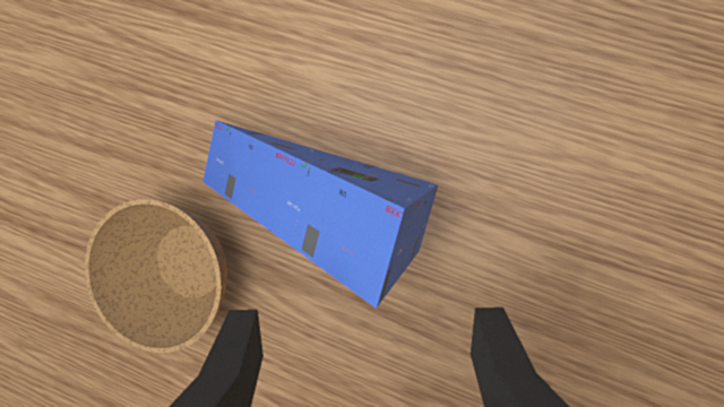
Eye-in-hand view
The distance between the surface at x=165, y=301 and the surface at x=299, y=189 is 15.4 cm.
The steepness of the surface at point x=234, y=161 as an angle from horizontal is 37 deg.
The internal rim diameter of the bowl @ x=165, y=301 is 8.7 cm.
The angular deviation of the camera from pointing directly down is 16 deg.
